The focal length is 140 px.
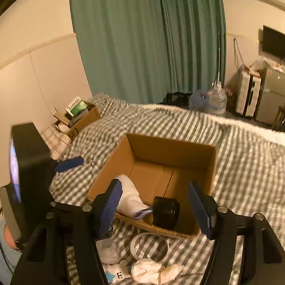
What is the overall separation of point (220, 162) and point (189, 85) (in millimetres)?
1904

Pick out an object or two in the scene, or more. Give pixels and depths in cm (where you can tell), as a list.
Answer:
- black cylinder (166,213)
- checked bedspread (254,175): 23.0 cm

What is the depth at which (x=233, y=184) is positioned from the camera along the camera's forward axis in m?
0.25

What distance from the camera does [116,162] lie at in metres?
0.32

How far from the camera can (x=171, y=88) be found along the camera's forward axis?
202.9 centimetres

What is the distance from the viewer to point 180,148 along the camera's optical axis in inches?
11.30

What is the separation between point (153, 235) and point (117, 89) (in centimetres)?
118.2

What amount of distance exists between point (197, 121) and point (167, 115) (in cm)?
10.2

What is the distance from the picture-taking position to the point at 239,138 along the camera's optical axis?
33.5 cm

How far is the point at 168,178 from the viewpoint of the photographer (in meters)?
0.33

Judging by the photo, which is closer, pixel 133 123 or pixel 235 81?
pixel 133 123

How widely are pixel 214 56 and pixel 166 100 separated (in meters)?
1.03

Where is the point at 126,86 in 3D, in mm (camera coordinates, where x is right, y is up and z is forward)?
(-164, 560, 1259)

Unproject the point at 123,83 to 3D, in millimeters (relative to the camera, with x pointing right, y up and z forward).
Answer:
(-198, 566, 1205)

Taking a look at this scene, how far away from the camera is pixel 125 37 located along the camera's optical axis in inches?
40.28

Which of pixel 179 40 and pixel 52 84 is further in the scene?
pixel 179 40

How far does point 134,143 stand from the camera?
33.9 centimetres

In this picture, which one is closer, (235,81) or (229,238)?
(229,238)
